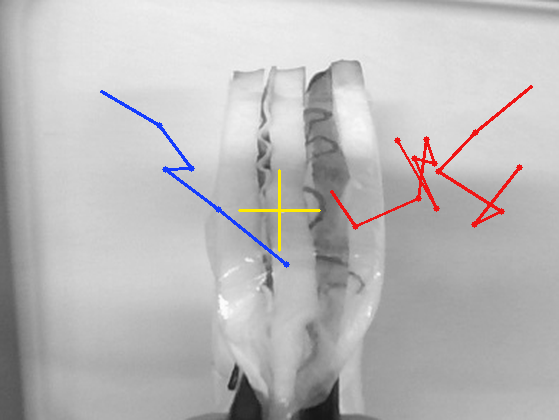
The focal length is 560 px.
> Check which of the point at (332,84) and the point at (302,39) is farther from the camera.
the point at (302,39)
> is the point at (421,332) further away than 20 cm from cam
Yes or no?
yes
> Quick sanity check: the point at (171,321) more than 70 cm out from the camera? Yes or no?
no
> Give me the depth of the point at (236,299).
approx. 13.9 cm
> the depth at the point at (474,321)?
approx. 30.4 cm
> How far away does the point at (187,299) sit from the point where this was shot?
approx. 30.5 cm
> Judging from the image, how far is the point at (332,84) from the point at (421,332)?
approx. 18.7 cm
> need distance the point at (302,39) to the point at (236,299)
approx. 17.1 cm
